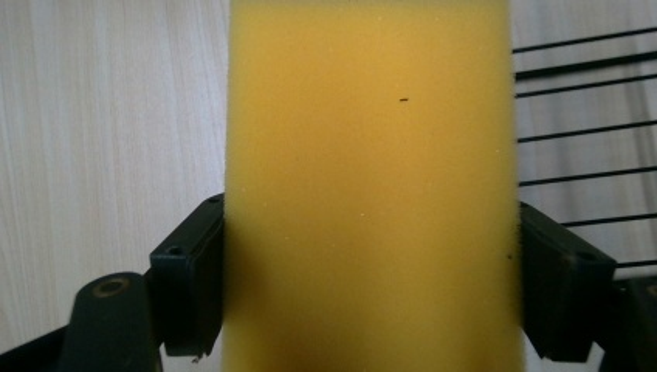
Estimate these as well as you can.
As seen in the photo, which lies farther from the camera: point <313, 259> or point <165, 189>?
Farther: point <165, 189>
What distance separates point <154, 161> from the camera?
About 18.4 cm from the camera.
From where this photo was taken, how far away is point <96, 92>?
Close to 19.0 cm.
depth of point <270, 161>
7.4 cm or so.
